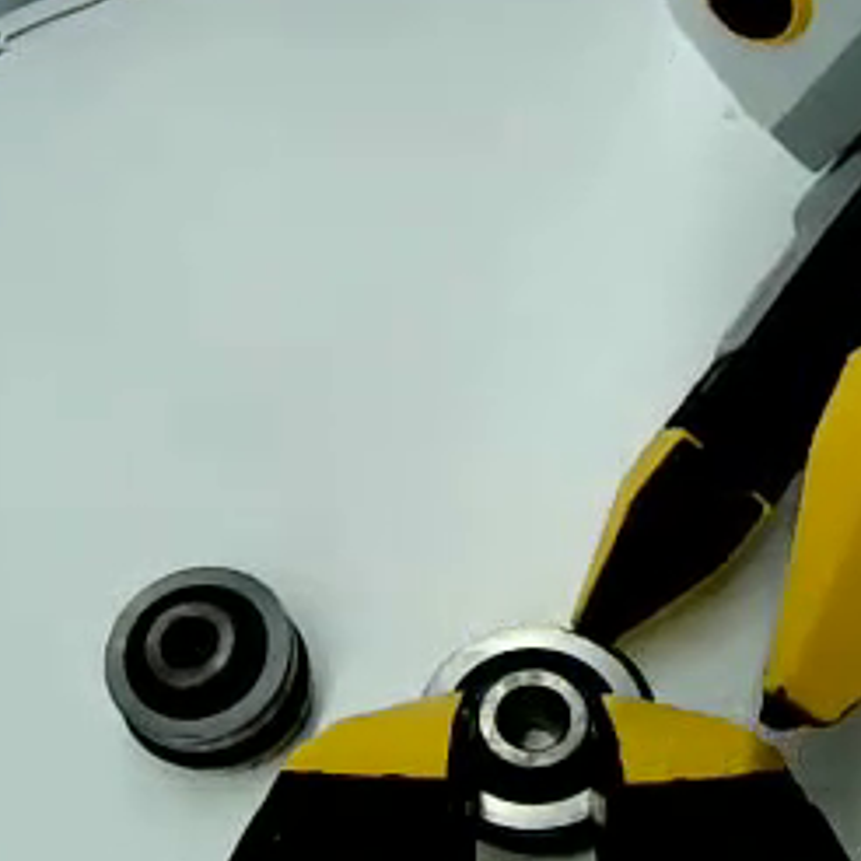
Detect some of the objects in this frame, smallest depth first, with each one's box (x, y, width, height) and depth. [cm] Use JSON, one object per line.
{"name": "black round bearing", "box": [427, 630, 224, 224], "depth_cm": 12.3}
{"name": "black round bearing", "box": [105, 567, 207, 203], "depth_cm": 12.4}

